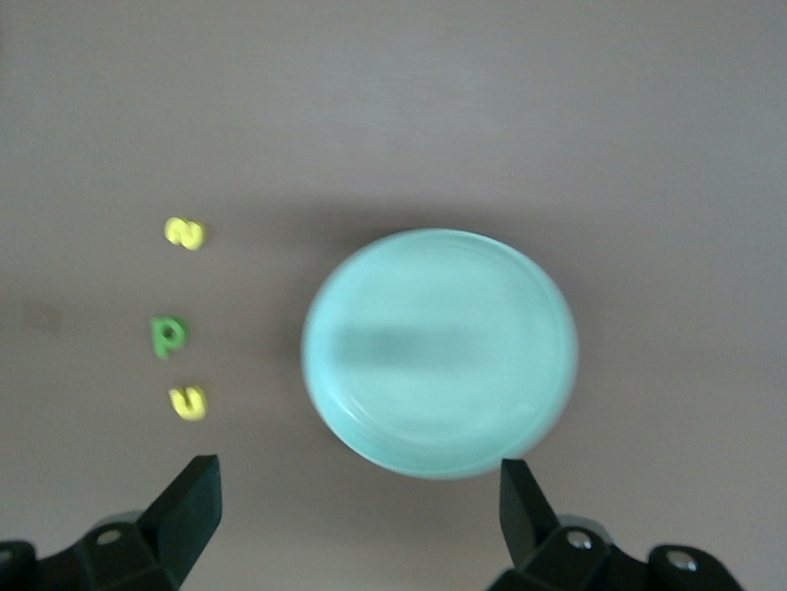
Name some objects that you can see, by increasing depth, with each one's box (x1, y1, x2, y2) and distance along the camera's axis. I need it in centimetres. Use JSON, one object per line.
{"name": "yellow plastic letter", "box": [165, 217, 207, 251], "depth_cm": 35.0}
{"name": "yellow plastic letter", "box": [170, 385, 207, 421], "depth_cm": 38.8}

